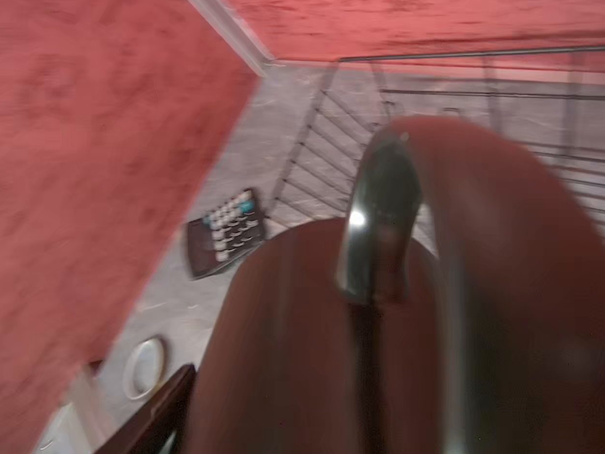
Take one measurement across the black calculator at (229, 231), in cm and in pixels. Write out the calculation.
Real span ≈ 15.3 cm
Edge pixels: (187, 256), (262, 213)
Span in the image = √((262 − 187)² + (256 − 213)²) = 86 px
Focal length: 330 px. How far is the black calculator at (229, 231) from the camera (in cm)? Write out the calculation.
Depth = focal length × real span ÷ span in the image = 330 × 15.3 ÷ 86 = 58.7 cm
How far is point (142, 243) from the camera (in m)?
0.709
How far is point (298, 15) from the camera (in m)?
0.598
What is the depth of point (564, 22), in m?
0.370
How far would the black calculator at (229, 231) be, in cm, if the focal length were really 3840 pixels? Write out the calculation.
Depth = focal length × real span ÷ span in the image = 3840 × 15.3 ÷ 86 = 683.2 cm
